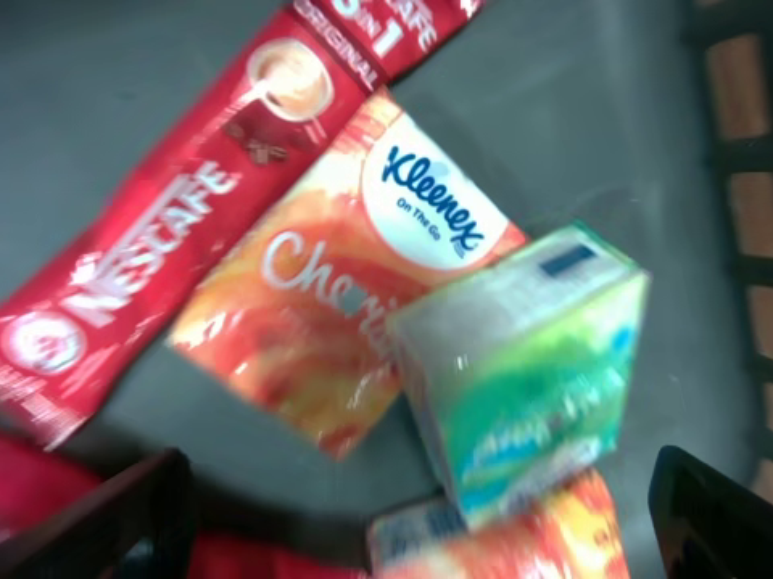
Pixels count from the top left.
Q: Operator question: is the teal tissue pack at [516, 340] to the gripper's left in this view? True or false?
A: False.
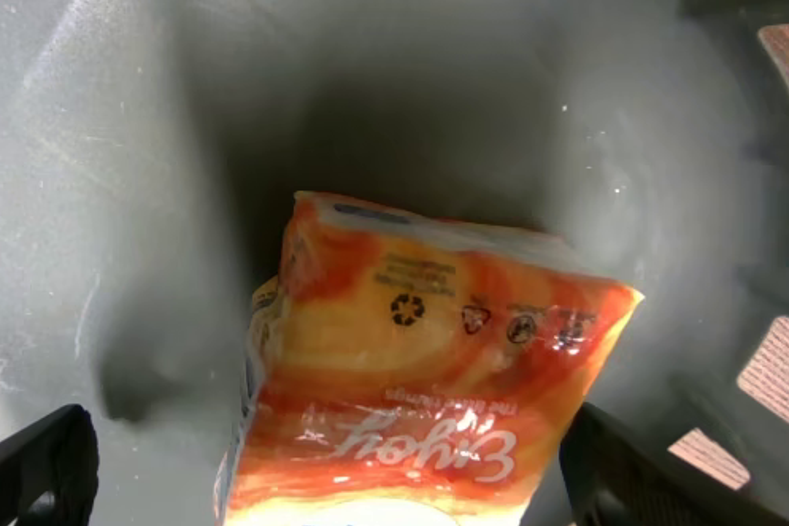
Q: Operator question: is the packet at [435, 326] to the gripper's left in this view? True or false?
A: False.
